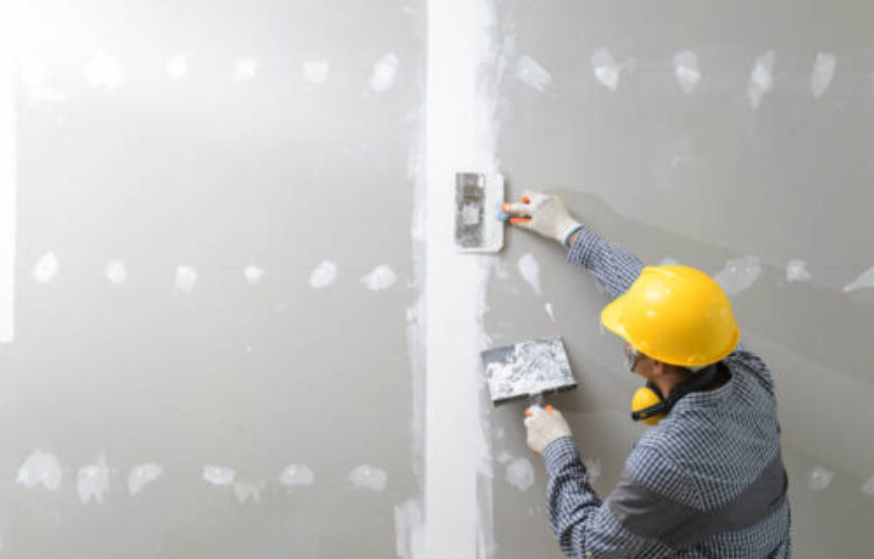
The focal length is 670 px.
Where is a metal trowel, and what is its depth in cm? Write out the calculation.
Position in the image: (527, 371)
Opposite edges: (486, 376), (568, 365)
Span in the image = sqrt((568 - 486)^2 + (376 - 365)^2) = 83 px
Physical span ≈ 19.4 cm
Distance from the camera = focal length * physical span / span in the image = 670 * 19.4 / 83 = 156.6 cm
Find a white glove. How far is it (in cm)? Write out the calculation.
Position in the image: (542, 215)
Opposite edges: (504, 205), (577, 229)
Span in the image = sqrt((577 - 504)^2 + (229 - 205)^2) = 77 px
Physical span ≈ 18.2 cm
Distance from the camera = focal length * physical span / span in the image = 670 * 18.2 / 77 = 158.4 cm
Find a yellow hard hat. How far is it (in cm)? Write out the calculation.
Position in the image: (675, 317)
Opposite edges: (610, 303), (738, 331)
Span in the image = sqrt((738 - 610)^2 + (331 - 303)^2) = 131 px
Physical span ≈ 24.5 cm
Distance from the camera = focal length * physical span / span in the image = 670 * 24.5 / 131 = 125.3 cm
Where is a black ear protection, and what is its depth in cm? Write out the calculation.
Position in the image: (663, 406)
Opposite edges: (631, 414), (719, 371)
Span in the image = sqrt((719 - 631)^2 + (414 - 371)^2) = 98 px
Physical span ≈ 19.1 cm
Distance from the camera = focal length * physical span / span in the image = 670 * 19.1 / 98 = 130.6 cm
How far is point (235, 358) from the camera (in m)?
1.640
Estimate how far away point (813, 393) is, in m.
1.608
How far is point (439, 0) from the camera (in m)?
1.617
